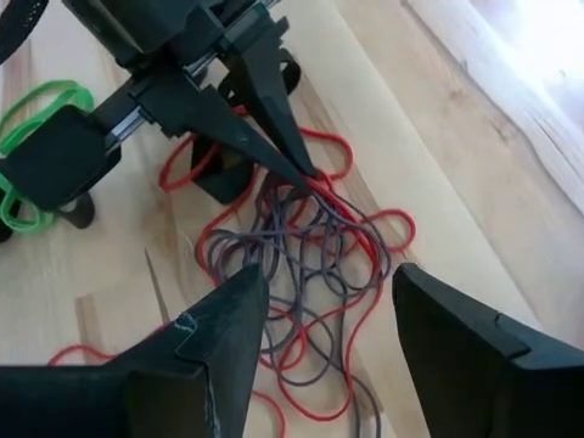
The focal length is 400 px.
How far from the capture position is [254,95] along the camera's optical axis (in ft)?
0.622

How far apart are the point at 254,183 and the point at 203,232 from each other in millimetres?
41

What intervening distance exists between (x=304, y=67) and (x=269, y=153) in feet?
0.332

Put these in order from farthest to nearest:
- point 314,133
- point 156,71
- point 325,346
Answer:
1. point 314,133
2. point 325,346
3. point 156,71

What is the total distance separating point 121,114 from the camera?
0.176 m

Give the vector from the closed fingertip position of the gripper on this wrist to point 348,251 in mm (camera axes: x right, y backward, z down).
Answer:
(18, -103, -1)

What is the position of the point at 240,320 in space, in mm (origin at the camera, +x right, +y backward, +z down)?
(-10, -74, 19)

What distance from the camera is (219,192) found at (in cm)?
22.6

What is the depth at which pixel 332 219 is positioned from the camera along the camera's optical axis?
219 mm

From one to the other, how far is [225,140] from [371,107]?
109mm

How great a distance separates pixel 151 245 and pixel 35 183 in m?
0.074

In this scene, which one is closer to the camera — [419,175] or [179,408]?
[179,408]

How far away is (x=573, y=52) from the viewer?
0.252m

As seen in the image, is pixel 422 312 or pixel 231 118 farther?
pixel 231 118

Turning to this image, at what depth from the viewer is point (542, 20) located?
10.44 inches

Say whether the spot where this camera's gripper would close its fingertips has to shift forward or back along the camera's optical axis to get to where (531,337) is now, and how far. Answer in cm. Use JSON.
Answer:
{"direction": "back", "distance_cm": 4.3}

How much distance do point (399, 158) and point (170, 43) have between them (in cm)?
13.8

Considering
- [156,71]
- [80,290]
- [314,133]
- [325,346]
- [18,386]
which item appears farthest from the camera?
[314,133]

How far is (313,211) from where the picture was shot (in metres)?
0.222

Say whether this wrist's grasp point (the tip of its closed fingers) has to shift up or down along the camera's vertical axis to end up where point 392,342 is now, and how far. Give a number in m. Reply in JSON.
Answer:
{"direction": "down", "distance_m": 0.043}

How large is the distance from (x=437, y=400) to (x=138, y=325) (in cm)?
16.9

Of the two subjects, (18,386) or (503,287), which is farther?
(503,287)

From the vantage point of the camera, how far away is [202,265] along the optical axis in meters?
0.216

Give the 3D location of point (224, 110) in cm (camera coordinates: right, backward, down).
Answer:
(-3.1, -17.9, -4.9)

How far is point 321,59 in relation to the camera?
26.7cm

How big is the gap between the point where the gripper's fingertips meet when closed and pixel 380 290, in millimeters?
101

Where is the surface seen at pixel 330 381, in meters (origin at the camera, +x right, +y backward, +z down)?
(0.018, -0.189, 0.078)
